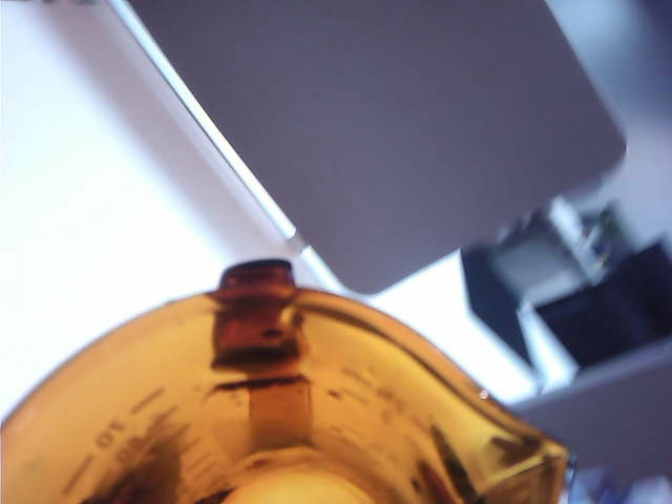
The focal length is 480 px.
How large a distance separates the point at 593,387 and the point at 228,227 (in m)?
0.41

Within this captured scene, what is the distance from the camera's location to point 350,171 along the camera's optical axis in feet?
1.58

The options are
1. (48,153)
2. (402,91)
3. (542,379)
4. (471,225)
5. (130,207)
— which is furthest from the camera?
(542,379)

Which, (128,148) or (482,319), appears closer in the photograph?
(128,148)

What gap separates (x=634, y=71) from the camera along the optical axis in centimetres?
301.9

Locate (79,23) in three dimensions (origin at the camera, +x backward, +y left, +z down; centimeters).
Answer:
(-45.3, 24.9, -21.5)

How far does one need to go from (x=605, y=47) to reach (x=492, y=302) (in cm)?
277.0

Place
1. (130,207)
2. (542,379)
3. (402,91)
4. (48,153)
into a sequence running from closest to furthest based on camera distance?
(48,153) → (130,207) → (402,91) → (542,379)

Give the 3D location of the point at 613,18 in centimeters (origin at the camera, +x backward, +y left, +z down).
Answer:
(-297.2, -168.9, -144.3)

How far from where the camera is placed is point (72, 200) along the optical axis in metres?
0.36

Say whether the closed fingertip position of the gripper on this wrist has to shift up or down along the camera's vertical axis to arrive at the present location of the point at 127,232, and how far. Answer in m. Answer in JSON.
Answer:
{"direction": "up", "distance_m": 0.051}

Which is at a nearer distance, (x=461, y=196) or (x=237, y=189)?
(x=461, y=196)

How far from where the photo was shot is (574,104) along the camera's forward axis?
39.5cm

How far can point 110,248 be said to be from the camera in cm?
36.2

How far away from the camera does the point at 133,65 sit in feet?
1.60

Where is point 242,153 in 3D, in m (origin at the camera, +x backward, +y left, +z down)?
(-0.511, 0.107, -0.103)

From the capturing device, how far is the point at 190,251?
42.6cm

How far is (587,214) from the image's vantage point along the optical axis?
3354mm

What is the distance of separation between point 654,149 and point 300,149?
338.5cm

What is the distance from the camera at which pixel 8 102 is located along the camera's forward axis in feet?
1.16

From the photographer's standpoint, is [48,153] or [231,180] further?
[231,180]

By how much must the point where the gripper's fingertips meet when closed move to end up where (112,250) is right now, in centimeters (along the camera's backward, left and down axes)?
(-26.7, 16.5, -3.7)

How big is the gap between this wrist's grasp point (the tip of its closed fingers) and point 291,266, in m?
0.44

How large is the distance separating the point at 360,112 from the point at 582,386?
1.198 feet

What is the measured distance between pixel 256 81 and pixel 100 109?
0.14 m

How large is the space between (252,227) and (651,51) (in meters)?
3.38

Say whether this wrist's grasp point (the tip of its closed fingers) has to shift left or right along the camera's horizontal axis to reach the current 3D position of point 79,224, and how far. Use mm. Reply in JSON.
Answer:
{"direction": "left", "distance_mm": 183}
